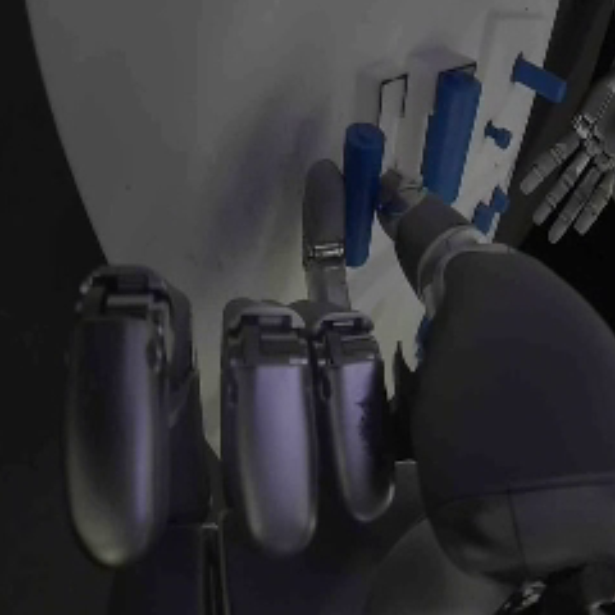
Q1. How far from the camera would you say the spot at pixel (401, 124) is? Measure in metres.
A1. 0.154 m

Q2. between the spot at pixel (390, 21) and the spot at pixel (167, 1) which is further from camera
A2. the spot at pixel (390, 21)

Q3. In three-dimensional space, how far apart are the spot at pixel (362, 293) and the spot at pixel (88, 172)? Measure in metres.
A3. 0.158 m

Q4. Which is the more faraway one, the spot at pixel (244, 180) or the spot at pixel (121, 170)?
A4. the spot at pixel (244, 180)

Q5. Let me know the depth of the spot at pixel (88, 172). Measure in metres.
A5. 0.092 m

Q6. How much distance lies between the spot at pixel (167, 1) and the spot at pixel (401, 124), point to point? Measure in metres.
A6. 0.114 m

